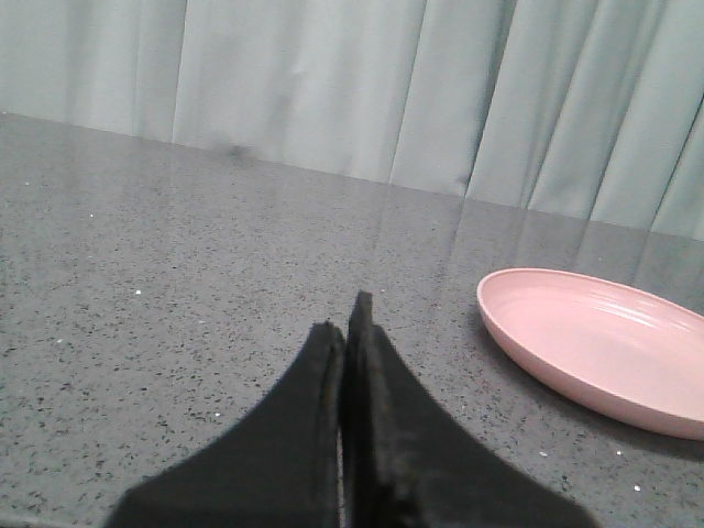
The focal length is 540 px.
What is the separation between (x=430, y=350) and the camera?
13.65 inches

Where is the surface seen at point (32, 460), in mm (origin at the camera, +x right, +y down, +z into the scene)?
(-123, 85, 209)

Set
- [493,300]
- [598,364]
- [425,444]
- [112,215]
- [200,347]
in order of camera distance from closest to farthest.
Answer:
[425,444] → [200,347] → [598,364] → [493,300] → [112,215]

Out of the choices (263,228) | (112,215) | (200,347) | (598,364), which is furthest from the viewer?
(263,228)

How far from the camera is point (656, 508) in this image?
246 mm

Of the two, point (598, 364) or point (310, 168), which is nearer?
point (598, 364)

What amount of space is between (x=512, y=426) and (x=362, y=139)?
547 millimetres

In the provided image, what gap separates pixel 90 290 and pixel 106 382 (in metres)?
0.100

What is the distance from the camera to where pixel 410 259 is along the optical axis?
1.660 feet

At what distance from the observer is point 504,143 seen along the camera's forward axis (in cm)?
76.9

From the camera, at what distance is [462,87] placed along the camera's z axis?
743 mm

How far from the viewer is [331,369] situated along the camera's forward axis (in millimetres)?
101

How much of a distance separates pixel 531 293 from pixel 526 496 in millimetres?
401

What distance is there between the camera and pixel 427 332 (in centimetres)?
36.9

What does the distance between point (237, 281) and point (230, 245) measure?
0.226 ft

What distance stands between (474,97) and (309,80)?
0.229 m

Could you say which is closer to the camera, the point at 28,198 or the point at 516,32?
the point at 28,198

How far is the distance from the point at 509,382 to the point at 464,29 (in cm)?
53.6

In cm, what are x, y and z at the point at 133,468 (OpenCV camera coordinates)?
(-8.6, 9.0, 21.4)

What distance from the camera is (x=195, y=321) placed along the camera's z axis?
32.8 centimetres

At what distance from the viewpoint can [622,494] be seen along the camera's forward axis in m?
0.251

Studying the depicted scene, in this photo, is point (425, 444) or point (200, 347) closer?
point (425, 444)

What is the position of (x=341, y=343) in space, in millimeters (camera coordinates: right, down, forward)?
(-2, 23, 117)
